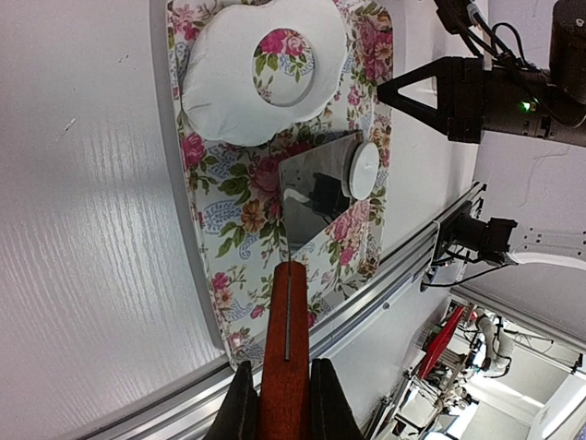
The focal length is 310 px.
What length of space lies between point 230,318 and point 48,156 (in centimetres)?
17.7

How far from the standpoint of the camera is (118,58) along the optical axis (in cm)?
12.5

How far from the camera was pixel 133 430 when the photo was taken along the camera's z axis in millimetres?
189

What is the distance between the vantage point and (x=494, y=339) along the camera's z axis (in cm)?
171.3

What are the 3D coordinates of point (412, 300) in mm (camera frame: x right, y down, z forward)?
(223, 151, 548)

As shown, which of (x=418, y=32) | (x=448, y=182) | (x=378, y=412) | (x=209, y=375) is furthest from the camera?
(x=378, y=412)

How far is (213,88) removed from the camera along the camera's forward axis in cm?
15.6

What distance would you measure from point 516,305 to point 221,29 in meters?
0.879

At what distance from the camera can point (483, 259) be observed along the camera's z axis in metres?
0.522

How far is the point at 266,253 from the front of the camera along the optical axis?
24.3 cm

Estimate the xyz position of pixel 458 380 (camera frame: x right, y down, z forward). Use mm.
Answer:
(1530, 1483, 2373)

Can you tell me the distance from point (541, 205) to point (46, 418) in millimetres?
890

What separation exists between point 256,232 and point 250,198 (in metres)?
0.028

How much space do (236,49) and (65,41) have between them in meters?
0.095

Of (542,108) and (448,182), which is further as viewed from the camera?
(448,182)

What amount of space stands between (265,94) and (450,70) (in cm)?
14.8

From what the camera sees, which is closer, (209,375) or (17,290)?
(17,290)

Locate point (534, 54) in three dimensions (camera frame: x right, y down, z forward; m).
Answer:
(0.532, -0.356, 0.479)

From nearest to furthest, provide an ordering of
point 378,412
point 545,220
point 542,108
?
point 542,108 < point 545,220 < point 378,412

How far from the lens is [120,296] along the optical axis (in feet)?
0.550

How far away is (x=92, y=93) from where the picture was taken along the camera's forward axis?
123 mm

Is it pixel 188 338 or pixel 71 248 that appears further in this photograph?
pixel 188 338

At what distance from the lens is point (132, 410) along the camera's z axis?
0.196 m
